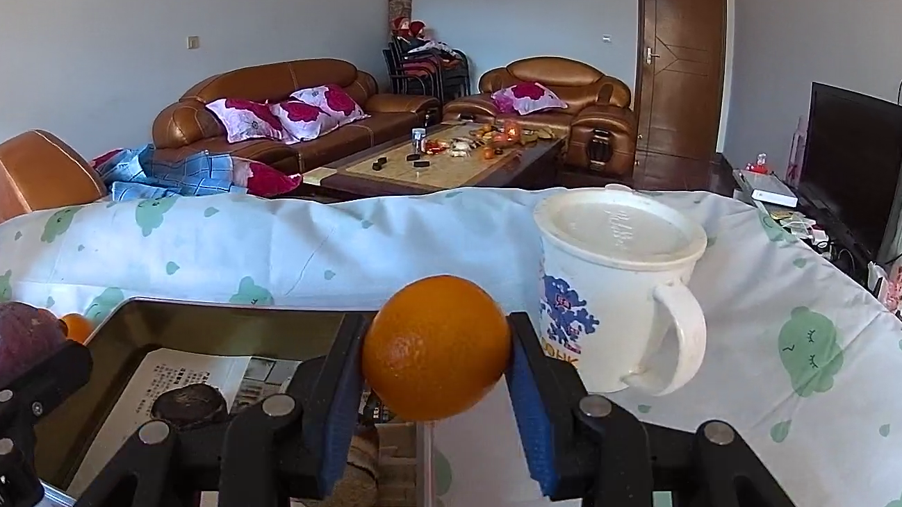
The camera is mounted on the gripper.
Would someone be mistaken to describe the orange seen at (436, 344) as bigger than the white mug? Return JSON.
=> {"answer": "yes"}
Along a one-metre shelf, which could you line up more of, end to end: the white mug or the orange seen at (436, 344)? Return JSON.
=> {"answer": "the orange"}
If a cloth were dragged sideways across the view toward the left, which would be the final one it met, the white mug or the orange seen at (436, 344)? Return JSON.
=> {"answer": "the orange"}
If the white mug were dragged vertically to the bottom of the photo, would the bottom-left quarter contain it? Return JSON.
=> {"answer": "no"}
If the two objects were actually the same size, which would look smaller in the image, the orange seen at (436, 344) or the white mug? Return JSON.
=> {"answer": "the white mug"}
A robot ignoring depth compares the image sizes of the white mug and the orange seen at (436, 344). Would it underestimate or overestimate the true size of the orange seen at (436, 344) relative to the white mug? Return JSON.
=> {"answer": "overestimate"}
